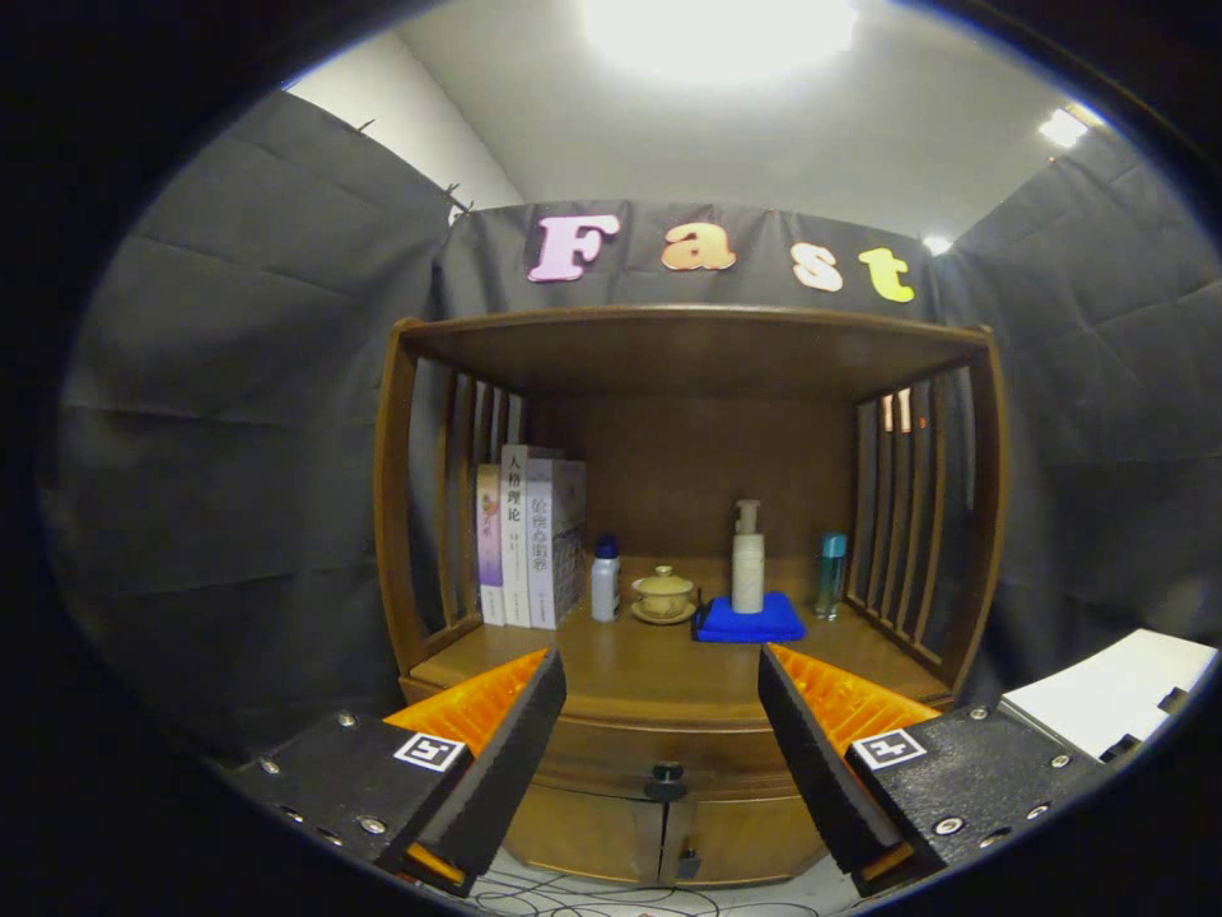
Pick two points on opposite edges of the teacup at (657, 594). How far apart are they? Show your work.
Actual size ≈ 8.0 cm
Edge pixels: (633, 594), (695, 594)
Apparent size = 695 − 633 = 62 px
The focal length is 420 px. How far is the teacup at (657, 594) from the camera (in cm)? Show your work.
Depth = focal length × actual size ÷ apparent size = 420 × 8.0 ÷ 62 = 54.2 cm
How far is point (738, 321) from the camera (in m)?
0.287
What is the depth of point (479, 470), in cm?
47.1
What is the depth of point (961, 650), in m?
0.266
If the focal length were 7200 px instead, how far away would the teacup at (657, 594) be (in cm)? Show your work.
Depth = focal length × actual size ÷ apparent size = 7200 × 8.0 ÷ 62 = 929.0 cm
